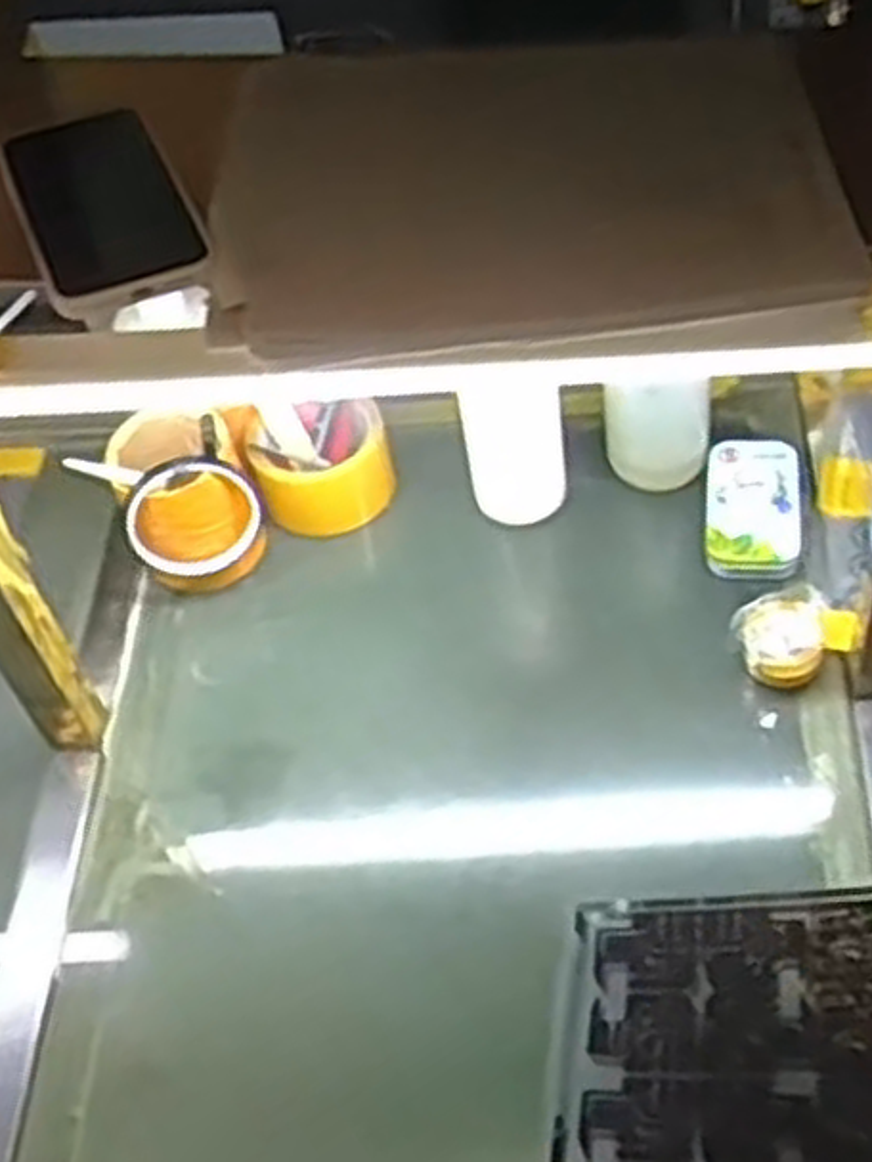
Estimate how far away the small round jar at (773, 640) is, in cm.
95.0
